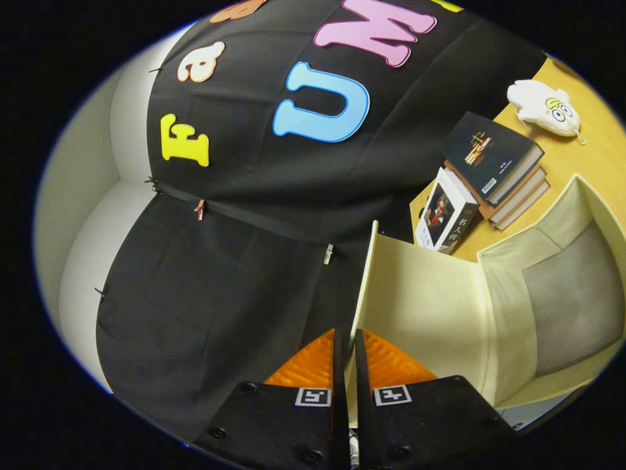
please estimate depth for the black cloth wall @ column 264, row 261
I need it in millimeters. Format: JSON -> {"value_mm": 928}
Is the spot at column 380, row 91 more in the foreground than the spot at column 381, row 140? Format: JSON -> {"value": true}
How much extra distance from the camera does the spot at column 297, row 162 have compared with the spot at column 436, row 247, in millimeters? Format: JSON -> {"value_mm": 292}
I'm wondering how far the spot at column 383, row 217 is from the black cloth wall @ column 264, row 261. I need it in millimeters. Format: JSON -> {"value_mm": 575}
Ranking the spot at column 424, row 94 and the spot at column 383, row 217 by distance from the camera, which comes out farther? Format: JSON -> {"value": "spot at column 383, row 217"}
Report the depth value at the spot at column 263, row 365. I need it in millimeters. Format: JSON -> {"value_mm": 649}
